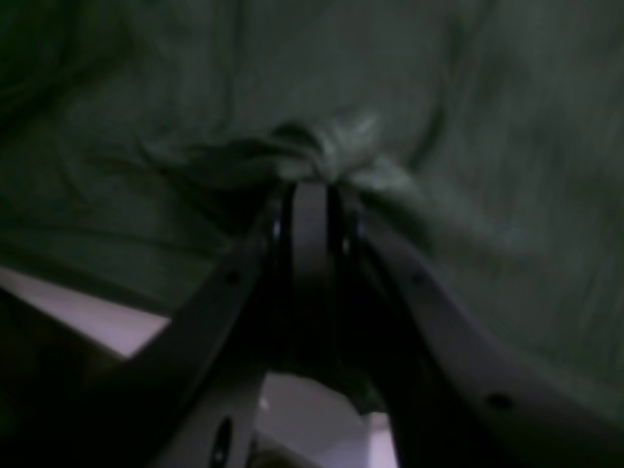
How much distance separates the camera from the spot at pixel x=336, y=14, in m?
The range from the camera to the spot at pixel x=336, y=14 is 0.265 m.
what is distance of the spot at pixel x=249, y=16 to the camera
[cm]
The z-distance from the camera to the spot at pixel x=249, y=16 is 26.5 cm.
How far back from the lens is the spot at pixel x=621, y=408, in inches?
The spot at pixel x=621, y=408 is at a depth of 10.3 in.
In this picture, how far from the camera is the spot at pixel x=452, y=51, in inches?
The depth of the spot at pixel x=452, y=51 is 10.1 in.
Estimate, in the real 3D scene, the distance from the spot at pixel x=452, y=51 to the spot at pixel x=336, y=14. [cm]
The vector from the spot at pixel x=452, y=51 to the spot at pixel x=336, y=14 has a length of 7.5 cm.
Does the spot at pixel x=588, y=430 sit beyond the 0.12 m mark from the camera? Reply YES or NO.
NO.
